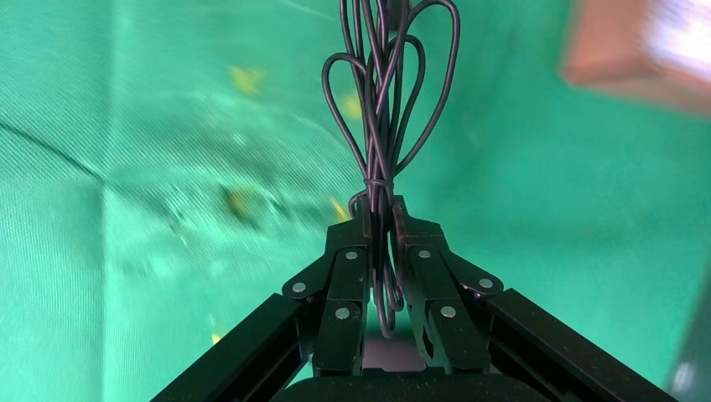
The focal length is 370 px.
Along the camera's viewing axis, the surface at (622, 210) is 285 millimeters out.
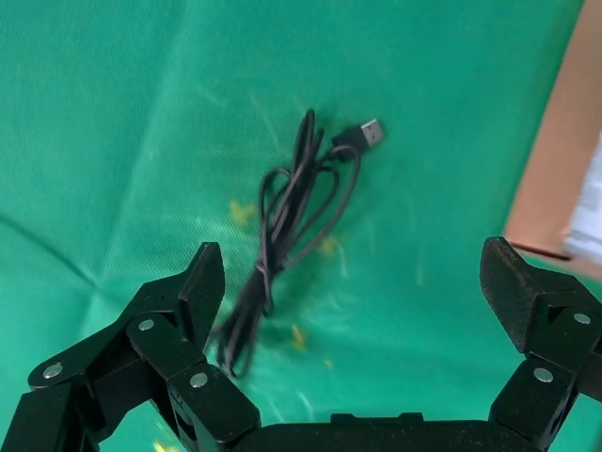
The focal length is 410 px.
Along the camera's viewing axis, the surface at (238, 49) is 211 millimeters out.
